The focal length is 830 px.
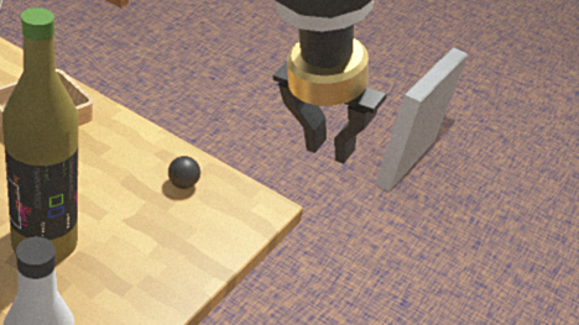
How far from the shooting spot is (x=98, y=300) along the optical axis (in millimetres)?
904

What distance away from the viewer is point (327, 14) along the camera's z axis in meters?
0.60

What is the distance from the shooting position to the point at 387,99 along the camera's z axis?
257.2 centimetres

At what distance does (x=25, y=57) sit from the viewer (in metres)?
0.78

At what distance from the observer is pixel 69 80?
114.8cm

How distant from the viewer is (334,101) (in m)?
0.69

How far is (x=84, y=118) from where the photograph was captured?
1.12 metres
